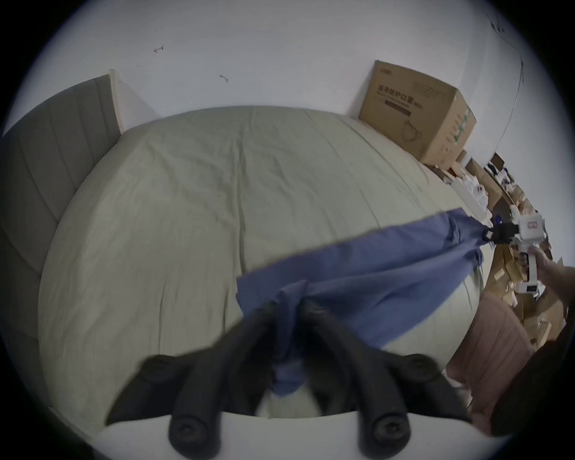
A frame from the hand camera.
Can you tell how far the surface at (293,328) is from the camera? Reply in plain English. The surface at (293,328) lies at roughly 86 millimetres from the camera.
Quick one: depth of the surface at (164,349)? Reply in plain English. Looking through the camera, the surface at (164,349) is about 125 millimetres away.
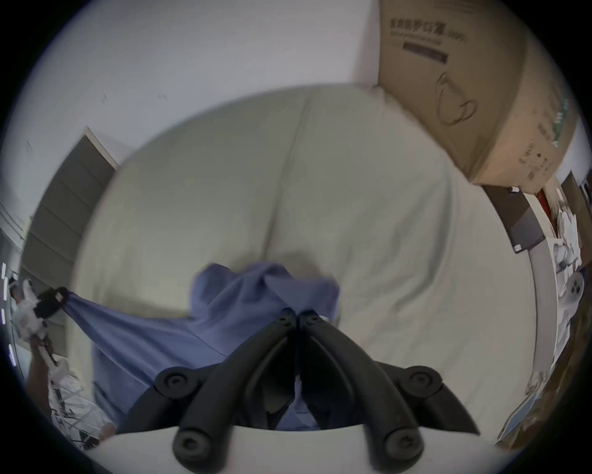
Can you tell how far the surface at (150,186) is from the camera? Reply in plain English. The surface at (150,186) lies at roughly 350 millimetres from the camera.
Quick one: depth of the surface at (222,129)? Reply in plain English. Looking through the camera, the surface at (222,129) is about 405 millimetres away.
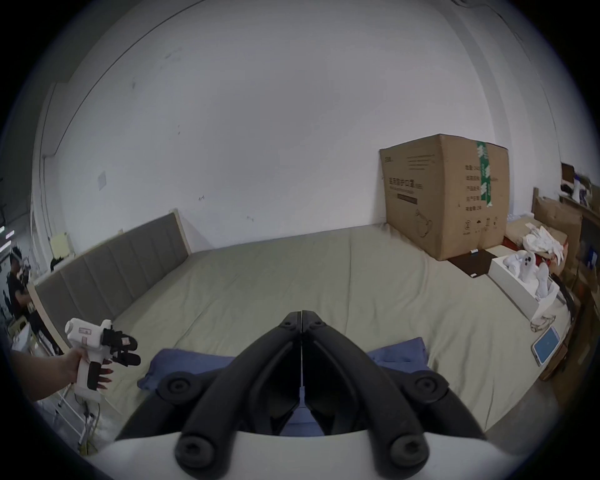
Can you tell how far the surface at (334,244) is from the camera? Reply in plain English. The surface at (334,244) lies at roughly 915 millimetres from the camera.
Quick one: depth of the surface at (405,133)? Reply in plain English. Looking through the camera, the surface at (405,133) is about 911 millimetres away.
